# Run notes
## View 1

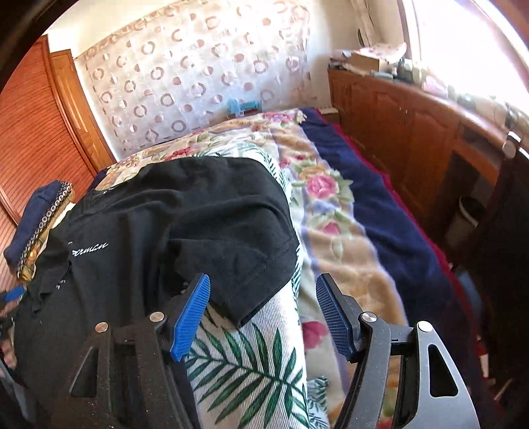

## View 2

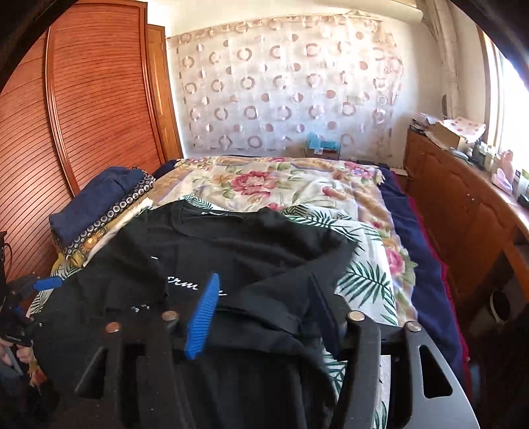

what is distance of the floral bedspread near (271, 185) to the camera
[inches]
40 inches

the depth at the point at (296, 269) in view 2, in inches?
11 inches

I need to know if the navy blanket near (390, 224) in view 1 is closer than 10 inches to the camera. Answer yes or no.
No

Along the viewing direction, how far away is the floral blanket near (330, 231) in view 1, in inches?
20 inches

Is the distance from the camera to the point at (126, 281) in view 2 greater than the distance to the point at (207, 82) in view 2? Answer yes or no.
No

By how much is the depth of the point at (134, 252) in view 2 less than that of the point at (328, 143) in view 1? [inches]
19 inches

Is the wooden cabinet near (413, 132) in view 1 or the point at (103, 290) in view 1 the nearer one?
The point at (103, 290) in view 1

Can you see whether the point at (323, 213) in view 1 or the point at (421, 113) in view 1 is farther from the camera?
The point at (421, 113) in view 1

